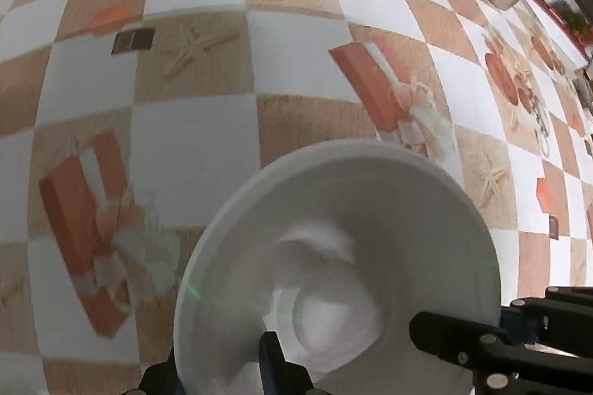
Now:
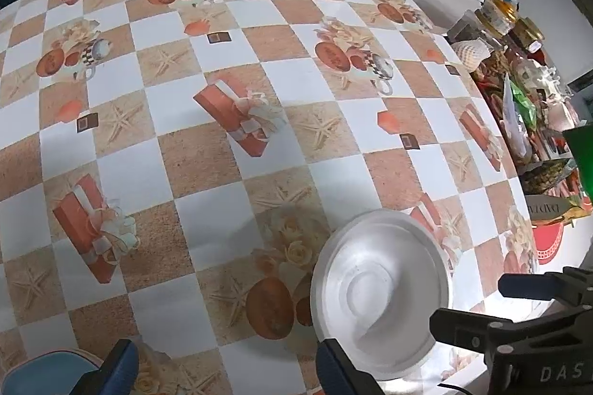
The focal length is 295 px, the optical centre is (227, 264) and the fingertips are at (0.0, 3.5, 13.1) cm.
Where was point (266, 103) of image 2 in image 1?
[434, 107]
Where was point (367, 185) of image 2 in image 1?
[513, 278]
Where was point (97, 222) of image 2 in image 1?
[108, 225]
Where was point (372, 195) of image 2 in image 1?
[513, 294]
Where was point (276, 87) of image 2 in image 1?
[446, 91]
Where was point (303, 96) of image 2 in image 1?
[475, 118]
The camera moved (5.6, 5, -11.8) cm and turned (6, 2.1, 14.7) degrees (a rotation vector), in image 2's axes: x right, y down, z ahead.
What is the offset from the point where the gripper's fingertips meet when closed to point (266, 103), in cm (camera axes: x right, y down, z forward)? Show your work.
Match in image 1: (434, 107)
Lens distortion: too large to triangulate
Depth by eye ≈ 25.9 cm
Right of the camera ≈ 3.9 cm
Down from the camera ≈ -16.1 cm
Offset = (right, down, depth) - fingertips = (3.9, -16.1, 25.9) - (0.0, 3.5, 13.1) = (3.9, -19.6, 12.8) cm
Between the fingers? no
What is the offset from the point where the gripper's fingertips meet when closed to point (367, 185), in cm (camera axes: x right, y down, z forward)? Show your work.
Match in image 1: (513, 278)
Lens distortion: too large to triangulate
Depth by eye ≈ 25.7 cm
Right of the camera ≈ 13.6 cm
Down from the camera ≈ -7.8 cm
Offset = (right, down, depth) - fingertips = (13.6, -7.8, 25.7) - (0.0, 3.5, 13.1) = (13.6, -11.3, 12.6) cm
Between the fingers? no
